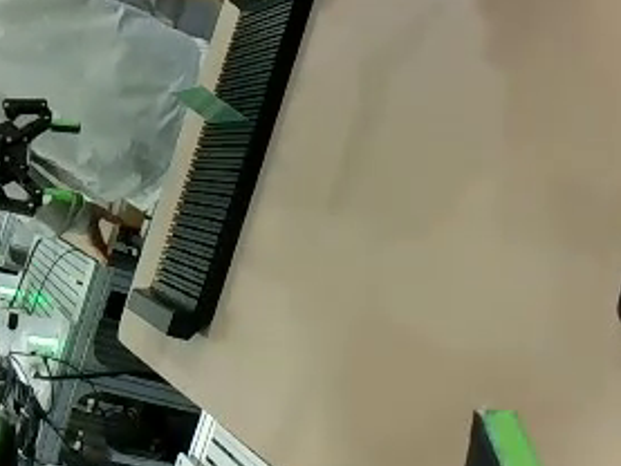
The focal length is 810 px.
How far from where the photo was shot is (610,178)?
484 millimetres

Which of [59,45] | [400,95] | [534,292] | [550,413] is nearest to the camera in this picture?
[550,413]

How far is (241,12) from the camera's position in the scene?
1116mm

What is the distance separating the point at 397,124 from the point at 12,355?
1.717m

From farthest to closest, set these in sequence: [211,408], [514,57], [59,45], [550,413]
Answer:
[59,45], [211,408], [514,57], [550,413]

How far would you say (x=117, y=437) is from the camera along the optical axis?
2.527m

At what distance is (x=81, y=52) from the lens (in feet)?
4.706

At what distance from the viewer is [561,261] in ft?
1.651

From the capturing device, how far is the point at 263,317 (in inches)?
32.69

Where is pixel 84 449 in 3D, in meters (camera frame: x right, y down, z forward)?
(-0.684, 0.674, 2.363)

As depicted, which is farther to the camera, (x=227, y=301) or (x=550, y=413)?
(x=227, y=301)

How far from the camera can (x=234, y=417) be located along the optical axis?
81.9cm

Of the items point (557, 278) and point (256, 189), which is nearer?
point (557, 278)

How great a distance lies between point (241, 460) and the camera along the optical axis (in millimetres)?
1082

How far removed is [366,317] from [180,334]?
31.1 cm

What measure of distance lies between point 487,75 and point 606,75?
13.2 cm

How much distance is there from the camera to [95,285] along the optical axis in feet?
6.854

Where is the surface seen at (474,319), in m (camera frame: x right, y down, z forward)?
(0.116, 0.061, 0.560)

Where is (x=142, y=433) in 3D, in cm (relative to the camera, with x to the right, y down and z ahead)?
(-54.4, 66.7, 257.5)

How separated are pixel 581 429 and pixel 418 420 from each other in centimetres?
15.6

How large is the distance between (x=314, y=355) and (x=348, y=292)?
2.62 inches

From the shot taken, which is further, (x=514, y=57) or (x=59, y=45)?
(x=59, y=45)

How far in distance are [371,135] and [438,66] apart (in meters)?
0.103
